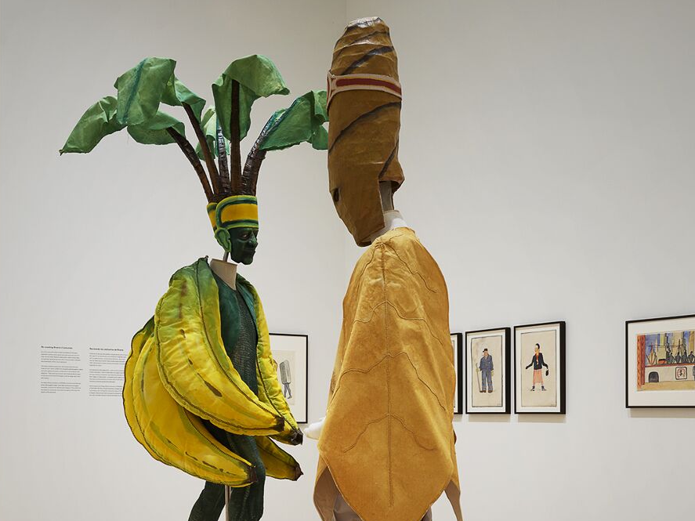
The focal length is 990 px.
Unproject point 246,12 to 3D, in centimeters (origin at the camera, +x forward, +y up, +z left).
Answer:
(908, 217, 90)

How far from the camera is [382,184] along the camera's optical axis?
364 cm

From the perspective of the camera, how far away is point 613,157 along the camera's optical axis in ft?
21.7

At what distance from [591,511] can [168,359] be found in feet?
11.5

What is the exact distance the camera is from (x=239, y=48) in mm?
9034

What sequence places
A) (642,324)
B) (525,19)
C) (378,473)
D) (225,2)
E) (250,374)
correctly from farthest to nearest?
(225,2), (525,19), (642,324), (250,374), (378,473)

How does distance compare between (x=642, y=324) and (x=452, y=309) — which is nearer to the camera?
(x=642, y=324)

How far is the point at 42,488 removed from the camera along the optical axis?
7.31 m

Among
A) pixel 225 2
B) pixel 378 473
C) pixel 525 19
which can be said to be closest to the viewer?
pixel 378 473

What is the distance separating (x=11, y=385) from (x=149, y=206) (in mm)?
1865

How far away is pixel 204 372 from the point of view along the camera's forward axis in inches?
160

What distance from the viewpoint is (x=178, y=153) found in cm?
823

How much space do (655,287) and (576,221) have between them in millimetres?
851

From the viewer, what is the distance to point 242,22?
9.05 m

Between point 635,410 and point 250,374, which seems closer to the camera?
point 250,374

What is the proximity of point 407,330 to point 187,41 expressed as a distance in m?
6.01

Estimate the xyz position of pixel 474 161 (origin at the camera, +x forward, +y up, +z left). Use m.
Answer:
(7.83, 0.75, -0.97)

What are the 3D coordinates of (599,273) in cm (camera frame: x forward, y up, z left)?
(663, -10, -166)

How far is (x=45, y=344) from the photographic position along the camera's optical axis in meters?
7.48

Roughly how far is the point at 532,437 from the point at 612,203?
1.72 metres

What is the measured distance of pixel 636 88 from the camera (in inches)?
257

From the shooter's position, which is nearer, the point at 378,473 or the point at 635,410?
the point at 378,473

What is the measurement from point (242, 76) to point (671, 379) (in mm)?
3229
